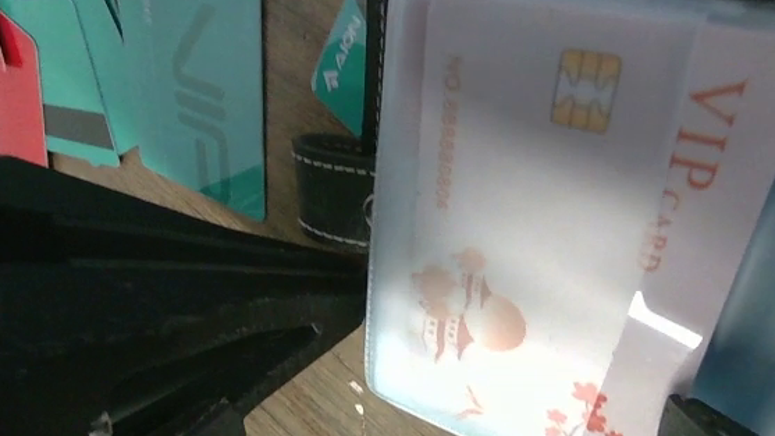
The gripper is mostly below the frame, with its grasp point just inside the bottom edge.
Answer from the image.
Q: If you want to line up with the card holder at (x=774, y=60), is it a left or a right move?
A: right
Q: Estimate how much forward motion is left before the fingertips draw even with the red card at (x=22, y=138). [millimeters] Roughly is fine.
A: 139
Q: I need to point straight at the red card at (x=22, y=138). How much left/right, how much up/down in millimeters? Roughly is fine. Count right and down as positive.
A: -173, -15
